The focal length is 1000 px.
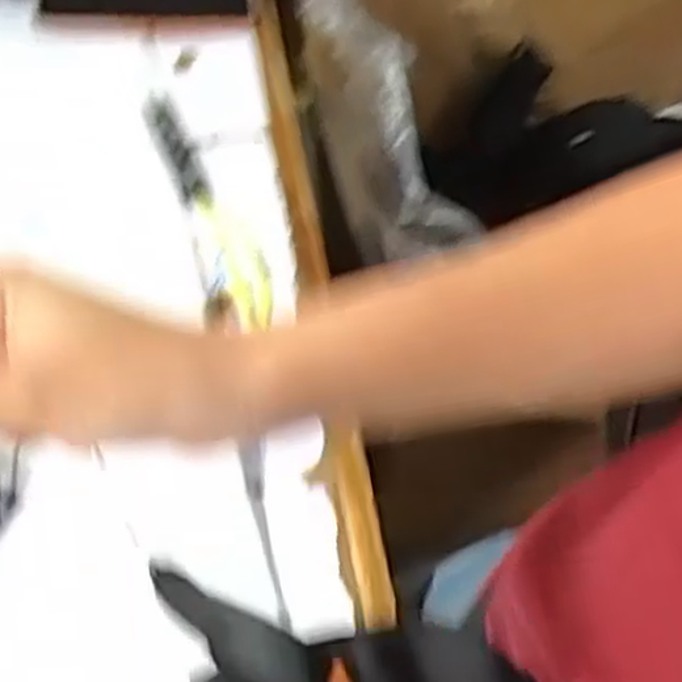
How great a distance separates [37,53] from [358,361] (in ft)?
1.86

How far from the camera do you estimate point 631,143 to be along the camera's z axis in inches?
55.92

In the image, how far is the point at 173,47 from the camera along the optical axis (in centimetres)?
75.2

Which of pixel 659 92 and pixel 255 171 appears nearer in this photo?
pixel 255 171

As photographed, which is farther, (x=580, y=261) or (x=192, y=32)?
(x=192, y=32)

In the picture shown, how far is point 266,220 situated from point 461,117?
734 mm

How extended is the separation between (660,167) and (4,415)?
244mm

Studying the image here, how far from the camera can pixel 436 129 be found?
4.408ft

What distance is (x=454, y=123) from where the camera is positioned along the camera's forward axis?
1344mm

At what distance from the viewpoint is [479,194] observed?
1.43 metres

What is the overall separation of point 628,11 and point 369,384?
109.5 cm

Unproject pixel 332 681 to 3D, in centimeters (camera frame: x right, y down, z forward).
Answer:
(-0.2, 8.2, 23.9)

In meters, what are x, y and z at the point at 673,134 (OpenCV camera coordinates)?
(0.454, -0.282, 1.419)

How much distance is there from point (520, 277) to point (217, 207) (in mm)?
370

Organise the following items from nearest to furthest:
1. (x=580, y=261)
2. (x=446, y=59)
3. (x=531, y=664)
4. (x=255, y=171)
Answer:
(x=531, y=664) → (x=580, y=261) → (x=255, y=171) → (x=446, y=59)

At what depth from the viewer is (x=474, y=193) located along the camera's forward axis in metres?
1.43

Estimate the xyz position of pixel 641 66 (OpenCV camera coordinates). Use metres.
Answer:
(0.389, -0.356, 1.344)

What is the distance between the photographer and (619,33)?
1.30m

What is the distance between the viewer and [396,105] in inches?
34.83

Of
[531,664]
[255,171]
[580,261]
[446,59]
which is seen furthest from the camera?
[446,59]

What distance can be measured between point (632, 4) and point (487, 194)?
12.05 inches

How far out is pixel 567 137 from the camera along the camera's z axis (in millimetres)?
1407

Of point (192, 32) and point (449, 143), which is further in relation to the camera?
point (449, 143)
